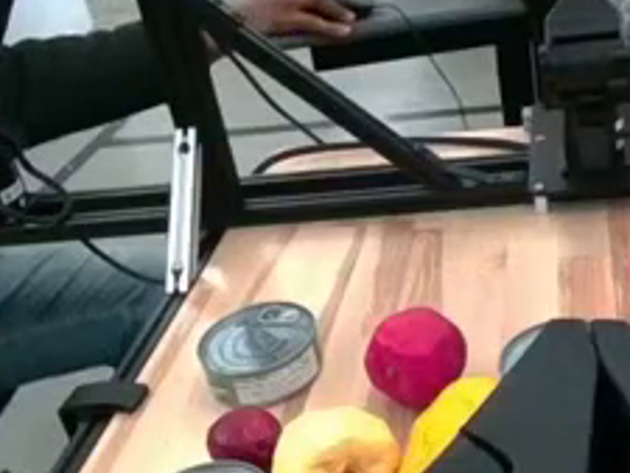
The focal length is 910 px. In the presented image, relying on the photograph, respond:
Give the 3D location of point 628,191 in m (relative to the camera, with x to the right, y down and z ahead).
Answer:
(0.284, -0.040, 0.794)

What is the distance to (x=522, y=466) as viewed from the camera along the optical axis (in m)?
0.068

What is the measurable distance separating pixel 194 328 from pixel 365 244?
0.166 m

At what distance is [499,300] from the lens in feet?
2.319

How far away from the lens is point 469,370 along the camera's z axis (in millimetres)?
642

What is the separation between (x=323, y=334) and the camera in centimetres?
72.3

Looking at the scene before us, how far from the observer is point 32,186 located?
1.020 meters

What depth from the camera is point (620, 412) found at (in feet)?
0.267

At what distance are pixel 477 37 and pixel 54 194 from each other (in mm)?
558

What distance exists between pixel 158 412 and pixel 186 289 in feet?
0.528

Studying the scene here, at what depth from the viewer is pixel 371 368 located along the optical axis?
62.0 centimetres

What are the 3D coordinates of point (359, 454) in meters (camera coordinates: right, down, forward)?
(0.027, 0.122, 0.524)

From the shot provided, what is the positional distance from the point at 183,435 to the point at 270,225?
11.49 inches

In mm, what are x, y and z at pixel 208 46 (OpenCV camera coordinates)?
(-95, -178, 885)

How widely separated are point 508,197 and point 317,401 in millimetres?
295

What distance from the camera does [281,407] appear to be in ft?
2.151

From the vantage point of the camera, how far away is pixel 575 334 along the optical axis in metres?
0.098

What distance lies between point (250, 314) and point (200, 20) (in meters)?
0.277
